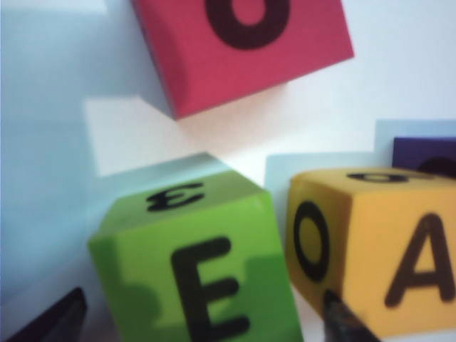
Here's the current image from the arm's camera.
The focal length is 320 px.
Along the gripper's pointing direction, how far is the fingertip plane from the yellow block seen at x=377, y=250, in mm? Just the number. 11
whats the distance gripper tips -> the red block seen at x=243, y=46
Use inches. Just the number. 2.8
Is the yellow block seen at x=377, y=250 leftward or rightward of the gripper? right
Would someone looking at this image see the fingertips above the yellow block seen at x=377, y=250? no
